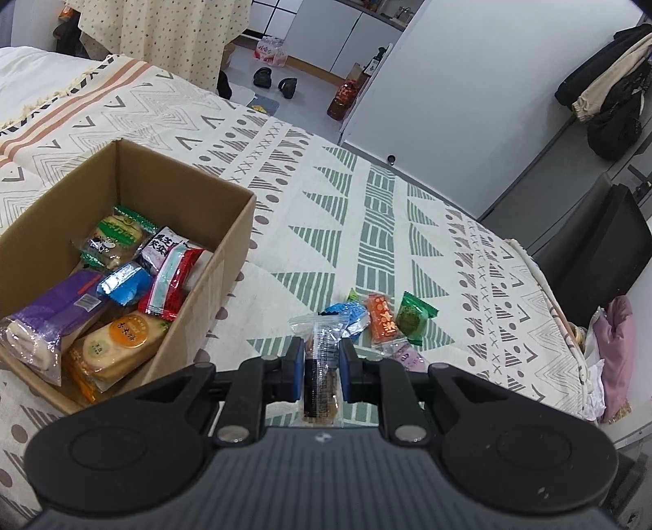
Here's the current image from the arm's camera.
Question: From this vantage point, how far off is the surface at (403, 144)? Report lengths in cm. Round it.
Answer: Roughly 145 centimetres.

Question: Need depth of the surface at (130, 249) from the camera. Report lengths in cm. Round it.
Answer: 23 centimetres.

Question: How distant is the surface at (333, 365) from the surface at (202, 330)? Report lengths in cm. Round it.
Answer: approx 11 centimetres

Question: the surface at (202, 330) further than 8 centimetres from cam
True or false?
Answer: true

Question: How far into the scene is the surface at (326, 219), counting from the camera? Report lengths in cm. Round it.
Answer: 41 centimetres or so.

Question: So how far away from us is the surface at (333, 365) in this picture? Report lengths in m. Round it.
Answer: It's about 0.13 metres away.

